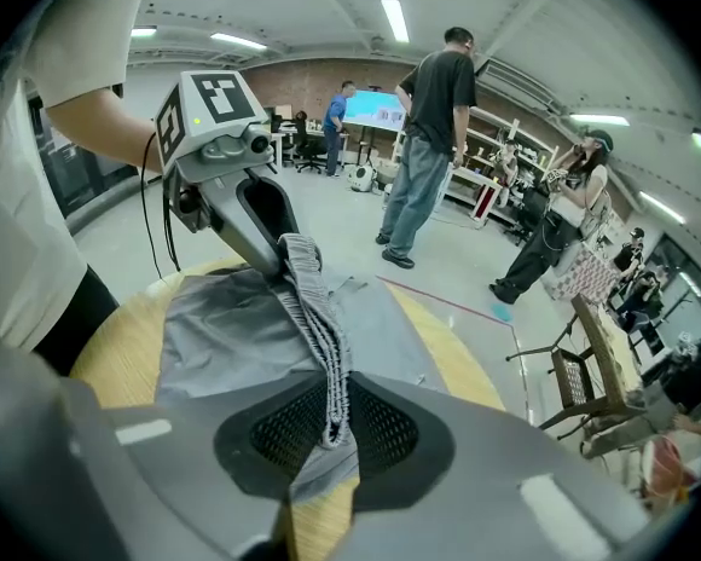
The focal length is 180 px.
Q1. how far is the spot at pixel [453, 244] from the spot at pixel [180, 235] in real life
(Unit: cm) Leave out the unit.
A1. 299.1

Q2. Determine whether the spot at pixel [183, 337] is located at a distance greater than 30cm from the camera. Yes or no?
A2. No

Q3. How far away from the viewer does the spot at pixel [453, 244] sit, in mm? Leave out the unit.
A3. 2008

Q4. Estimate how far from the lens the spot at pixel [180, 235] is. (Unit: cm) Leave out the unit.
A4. 139.1

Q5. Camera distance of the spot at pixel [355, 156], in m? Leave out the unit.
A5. 3.731

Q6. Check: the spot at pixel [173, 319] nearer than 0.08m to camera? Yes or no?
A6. No

